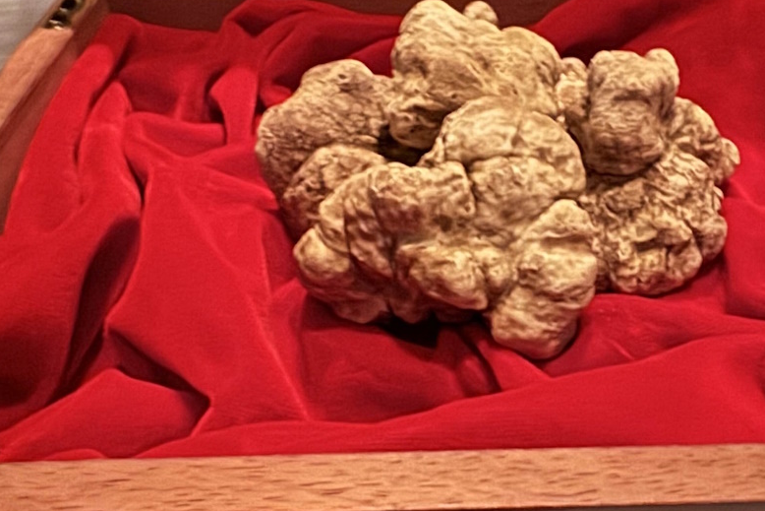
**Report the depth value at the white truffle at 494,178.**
I'd say 0.442 m.

